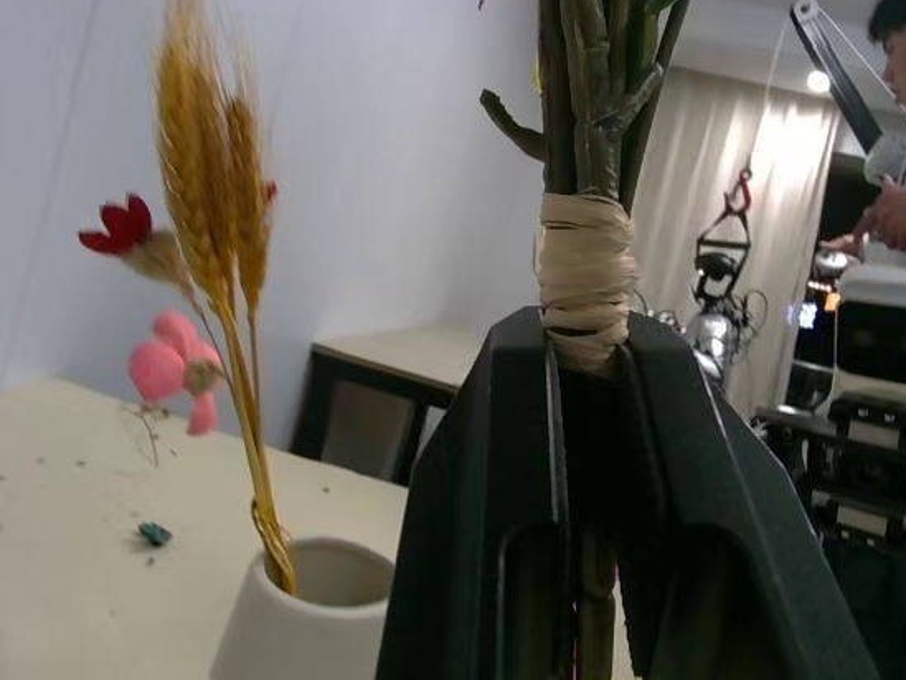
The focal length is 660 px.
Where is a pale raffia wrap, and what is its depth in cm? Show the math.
Location: (588, 271)
Edges: (582, 369), (590, 195)
Size in pixels = √((590 - 582)² + (369 - 195)²) = 174 px
Real size ≈ 2.1 cm
Depth = focal length · real size / size in pixels = 660 · 2.1 / 174 = 8.0 cm
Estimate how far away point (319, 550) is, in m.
0.253
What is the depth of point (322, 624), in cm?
21.2
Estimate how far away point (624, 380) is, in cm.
7.4
